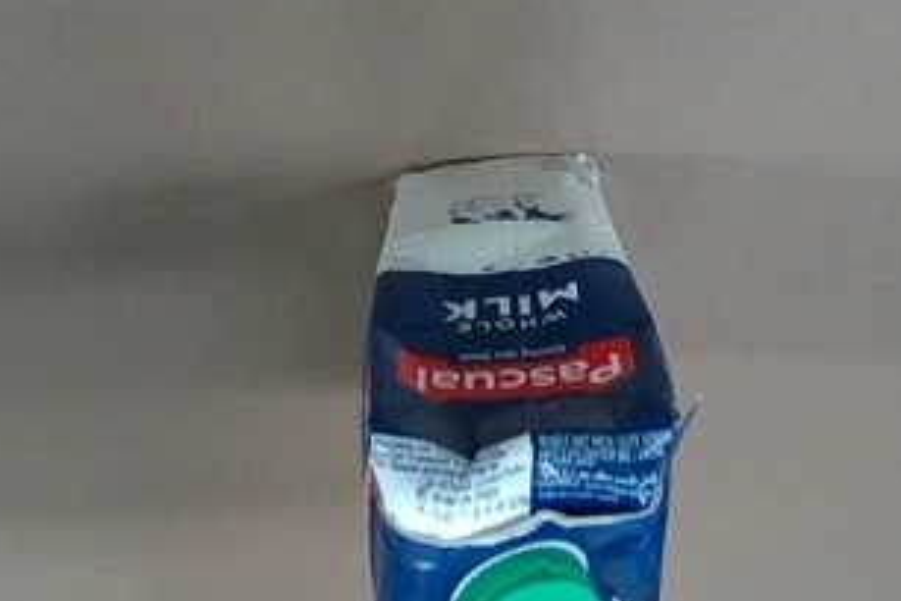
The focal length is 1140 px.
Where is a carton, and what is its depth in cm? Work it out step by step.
Location: (519, 419)
Endpoints: (363, 415), (690, 415)
Size in the image = 690 - 363 = 327 px
Actual size ~ 7.1 cm
Depth = focal length * actual size / size in the image = 1140 * 7.1 / 327 = 24.8 cm
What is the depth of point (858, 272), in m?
0.443
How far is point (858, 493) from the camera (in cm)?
48.8
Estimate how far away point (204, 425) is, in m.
0.463
